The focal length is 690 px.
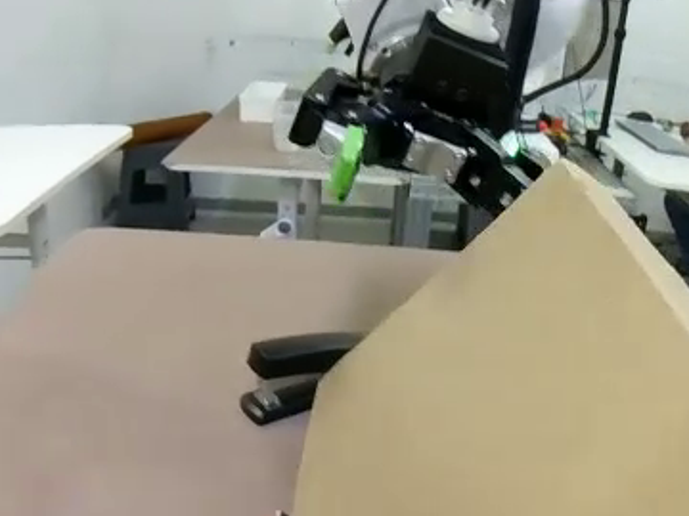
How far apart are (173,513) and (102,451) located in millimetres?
80

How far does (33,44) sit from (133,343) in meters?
2.095

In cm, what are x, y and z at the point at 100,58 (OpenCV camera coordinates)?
(-106.6, -86.8, 280.9)

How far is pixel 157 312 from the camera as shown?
0.620 meters

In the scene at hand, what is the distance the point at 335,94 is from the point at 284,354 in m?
0.196

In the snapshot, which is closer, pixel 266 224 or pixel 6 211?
pixel 6 211

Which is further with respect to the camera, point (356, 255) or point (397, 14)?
point (356, 255)

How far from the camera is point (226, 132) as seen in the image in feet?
6.060

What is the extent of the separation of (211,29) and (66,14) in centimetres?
66.8

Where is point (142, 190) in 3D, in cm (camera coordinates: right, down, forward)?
(-84.5, -29.0, 281.5)

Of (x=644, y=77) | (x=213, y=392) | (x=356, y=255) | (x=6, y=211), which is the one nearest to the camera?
(x=213, y=392)

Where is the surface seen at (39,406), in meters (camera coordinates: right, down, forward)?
(-0.232, 0.105, 0.480)

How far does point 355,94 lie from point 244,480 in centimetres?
24.7

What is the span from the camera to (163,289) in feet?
2.169

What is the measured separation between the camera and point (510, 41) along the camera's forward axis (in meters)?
0.397

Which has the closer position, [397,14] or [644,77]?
[397,14]

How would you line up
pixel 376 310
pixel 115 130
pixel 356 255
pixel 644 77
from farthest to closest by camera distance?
1. pixel 644 77
2. pixel 115 130
3. pixel 356 255
4. pixel 376 310

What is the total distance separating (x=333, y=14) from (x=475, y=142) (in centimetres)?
269.4

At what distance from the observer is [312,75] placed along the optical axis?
2975 mm

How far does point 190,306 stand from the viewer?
63.5 cm

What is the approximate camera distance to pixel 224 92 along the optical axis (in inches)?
117.64

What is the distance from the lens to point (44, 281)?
0.662 m

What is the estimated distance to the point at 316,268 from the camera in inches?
28.80
